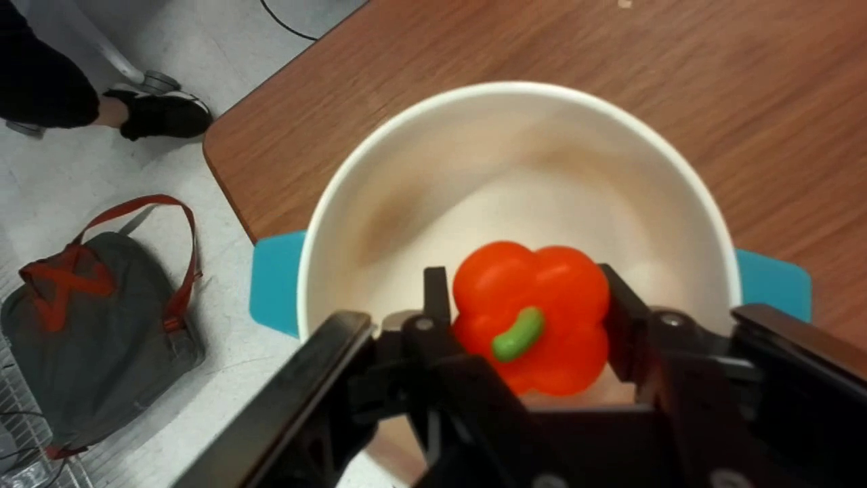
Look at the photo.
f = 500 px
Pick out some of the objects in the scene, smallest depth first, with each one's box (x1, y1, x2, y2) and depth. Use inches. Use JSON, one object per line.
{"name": "gray bag", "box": [0, 195, 204, 459], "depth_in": 36.1}
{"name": "black shoe", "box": [103, 85, 213, 141], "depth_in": 39.1}

